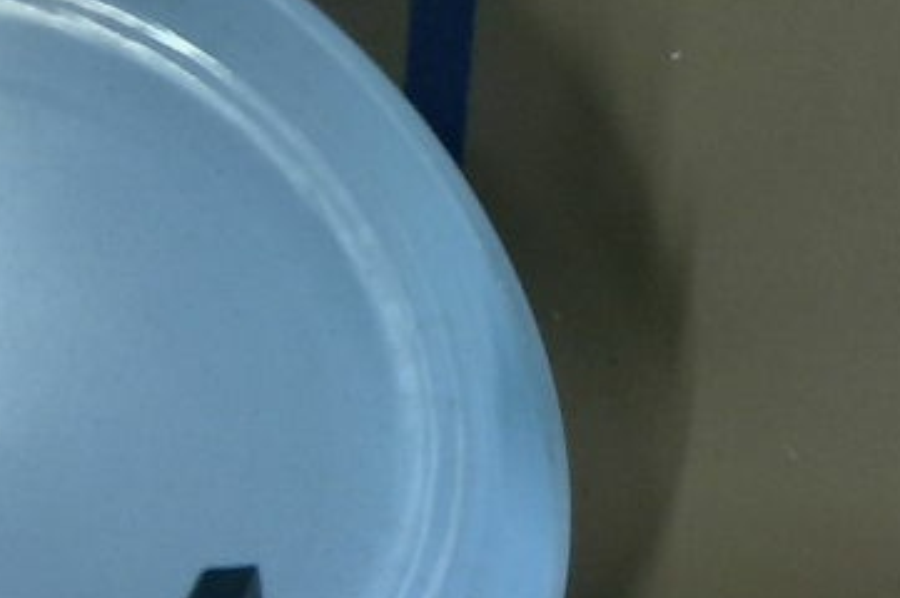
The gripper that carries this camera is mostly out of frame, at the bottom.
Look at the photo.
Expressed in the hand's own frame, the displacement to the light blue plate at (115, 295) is 7.8 centimetres left, 3.6 centimetres up and 2.9 centimetres forward.
